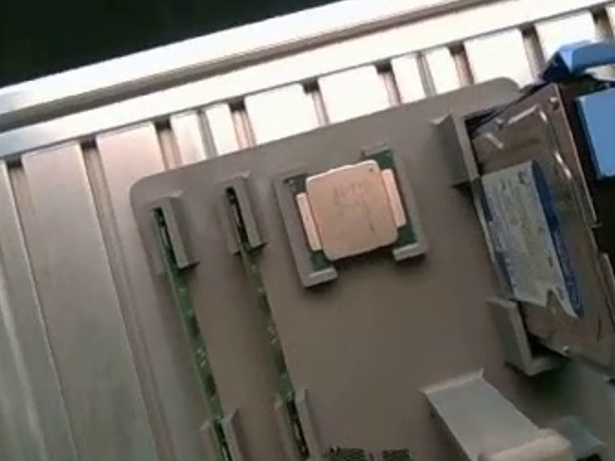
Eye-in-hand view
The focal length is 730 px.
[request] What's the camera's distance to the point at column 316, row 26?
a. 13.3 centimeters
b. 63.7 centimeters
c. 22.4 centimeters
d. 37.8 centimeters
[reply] d
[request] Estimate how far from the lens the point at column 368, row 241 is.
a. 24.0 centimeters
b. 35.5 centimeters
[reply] b
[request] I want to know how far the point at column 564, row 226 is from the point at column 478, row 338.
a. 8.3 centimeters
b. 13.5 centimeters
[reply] b
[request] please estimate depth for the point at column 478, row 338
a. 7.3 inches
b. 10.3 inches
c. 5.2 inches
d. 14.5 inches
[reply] d
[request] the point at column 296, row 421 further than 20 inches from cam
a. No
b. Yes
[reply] a
